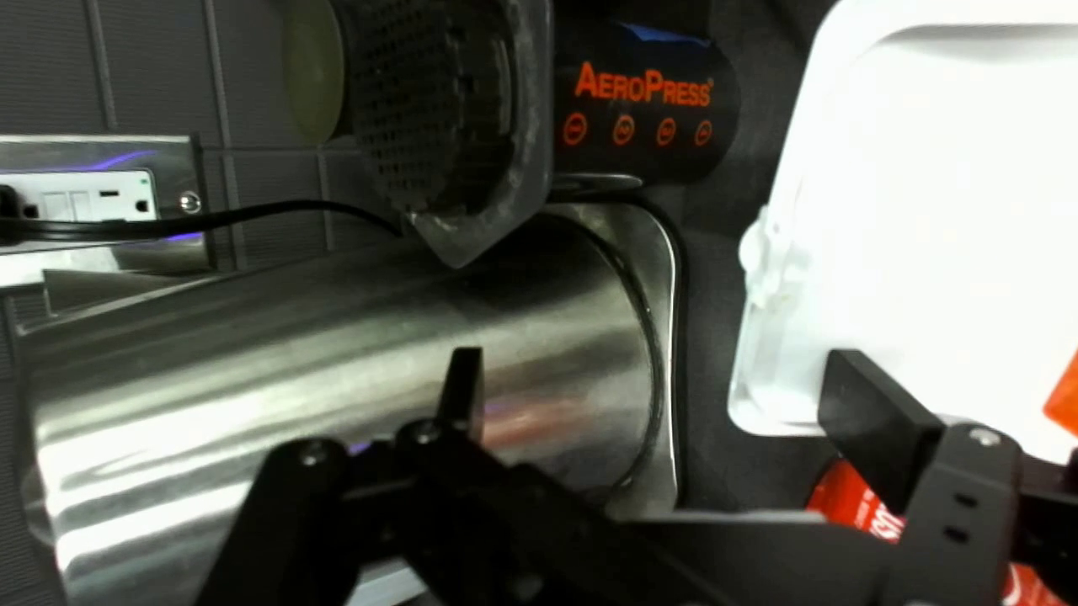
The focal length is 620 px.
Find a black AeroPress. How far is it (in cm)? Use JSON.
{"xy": [645, 100], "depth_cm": 21.4}
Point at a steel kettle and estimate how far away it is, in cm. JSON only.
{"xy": [361, 362], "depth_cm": 22.2}
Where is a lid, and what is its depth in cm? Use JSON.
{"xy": [942, 209], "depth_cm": 14.5}
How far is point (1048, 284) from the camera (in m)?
0.146
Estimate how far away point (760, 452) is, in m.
0.270
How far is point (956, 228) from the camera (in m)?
0.146
